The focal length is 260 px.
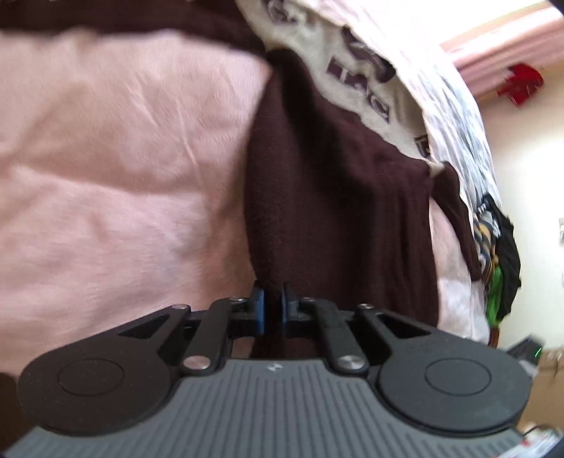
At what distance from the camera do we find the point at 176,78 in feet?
0.602

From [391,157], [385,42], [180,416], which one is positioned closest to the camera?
[180,416]

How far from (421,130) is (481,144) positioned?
0.703 meters

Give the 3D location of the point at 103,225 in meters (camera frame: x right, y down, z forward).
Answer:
(-0.113, 0.000, 0.144)

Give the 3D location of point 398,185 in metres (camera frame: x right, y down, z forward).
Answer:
(0.166, -0.055, 0.329)

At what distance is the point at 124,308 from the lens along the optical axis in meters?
0.140

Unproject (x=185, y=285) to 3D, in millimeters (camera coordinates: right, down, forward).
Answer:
(-63, 42, 169)

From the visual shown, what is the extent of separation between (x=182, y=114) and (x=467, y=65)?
207.6cm

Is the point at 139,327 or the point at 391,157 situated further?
the point at 391,157

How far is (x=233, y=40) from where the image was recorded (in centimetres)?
23.4

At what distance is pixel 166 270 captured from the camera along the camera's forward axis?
163 mm

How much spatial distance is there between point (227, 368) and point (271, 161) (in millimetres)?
169

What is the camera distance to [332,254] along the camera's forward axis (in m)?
0.231

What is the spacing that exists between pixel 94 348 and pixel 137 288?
0.324 feet

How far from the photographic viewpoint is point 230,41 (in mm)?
231

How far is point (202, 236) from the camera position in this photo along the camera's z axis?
7.24 inches

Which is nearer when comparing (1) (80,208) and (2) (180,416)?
(2) (180,416)

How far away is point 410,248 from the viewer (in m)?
0.314

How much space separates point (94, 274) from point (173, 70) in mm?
174

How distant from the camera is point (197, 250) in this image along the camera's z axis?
0.590ft

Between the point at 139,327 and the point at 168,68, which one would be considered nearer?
the point at 139,327

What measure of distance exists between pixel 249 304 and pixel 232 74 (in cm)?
21.1

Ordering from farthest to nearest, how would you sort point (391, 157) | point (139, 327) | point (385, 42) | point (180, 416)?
1. point (385, 42)
2. point (391, 157)
3. point (139, 327)
4. point (180, 416)
